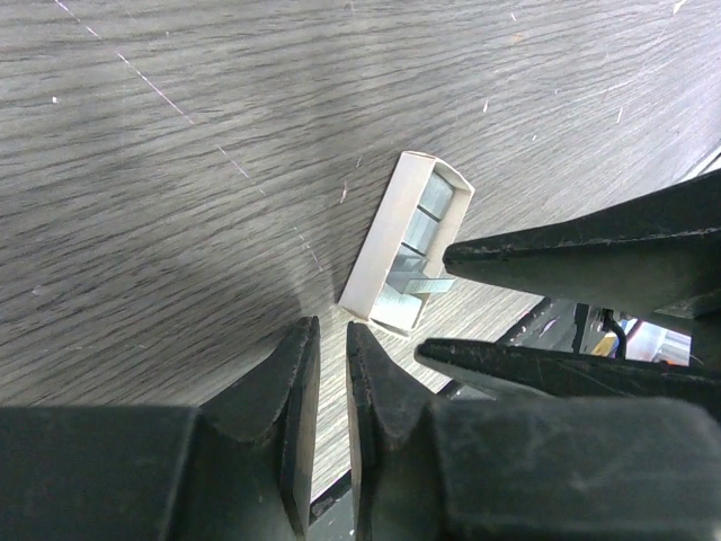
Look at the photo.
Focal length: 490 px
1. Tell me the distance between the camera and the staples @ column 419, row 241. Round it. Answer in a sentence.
In camera coordinates, the staples @ column 419, row 241 have a depth of 7 inches.
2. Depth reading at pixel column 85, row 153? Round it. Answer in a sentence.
Measured from the camera, pixel column 85, row 153 is 4 inches away.
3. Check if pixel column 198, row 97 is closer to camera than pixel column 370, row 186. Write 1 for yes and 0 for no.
1
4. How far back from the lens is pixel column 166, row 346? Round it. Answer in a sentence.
Relative to the camera, pixel column 166, row 346 sits at a depth of 5 inches.
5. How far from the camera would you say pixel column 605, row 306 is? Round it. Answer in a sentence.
The camera sees pixel column 605, row 306 at a depth of 6 inches.
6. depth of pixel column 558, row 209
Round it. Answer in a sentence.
The depth of pixel column 558, row 209 is 11 inches.
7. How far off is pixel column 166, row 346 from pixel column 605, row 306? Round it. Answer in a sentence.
The distance of pixel column 605, row 306 from pixel column 166, row 346 is about 5 inches.
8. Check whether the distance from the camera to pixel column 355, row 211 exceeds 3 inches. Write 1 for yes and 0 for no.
1
